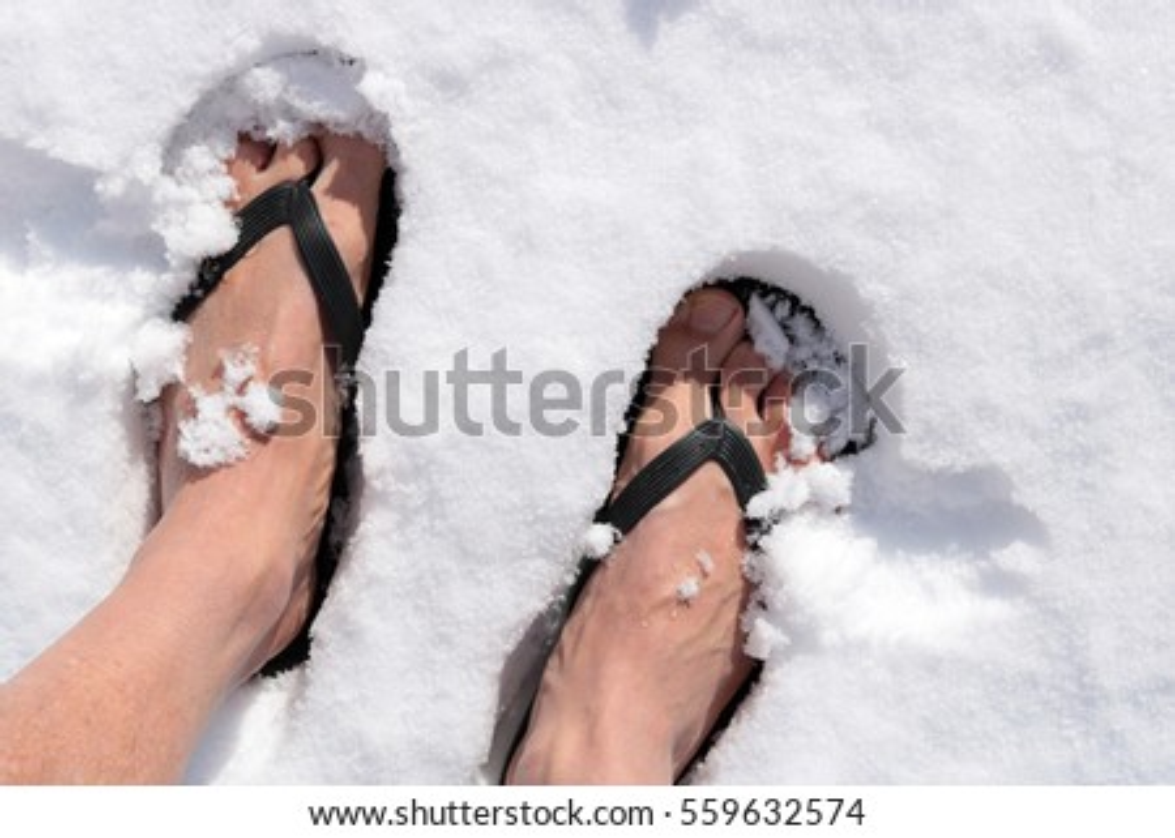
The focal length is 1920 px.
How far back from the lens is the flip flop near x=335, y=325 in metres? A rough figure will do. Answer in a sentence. From the lens, the flip flop near x=335, y=325 is about 0.86 meters away.
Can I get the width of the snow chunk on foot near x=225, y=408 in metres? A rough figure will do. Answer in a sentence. Side to side, the width of the snow chunk on foot near x=225, y=408 is about 0.04 meters.
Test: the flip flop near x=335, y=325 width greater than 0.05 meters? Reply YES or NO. YES
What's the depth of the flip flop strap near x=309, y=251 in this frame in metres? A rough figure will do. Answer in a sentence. The distance between the camera and the flip flop strap near x=309, y=251 comes out to 0.85 meters.
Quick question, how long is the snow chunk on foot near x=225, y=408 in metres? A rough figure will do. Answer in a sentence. The overall length of the snow chunk on foot near x=225, y=408 works out to 0.06 meters.
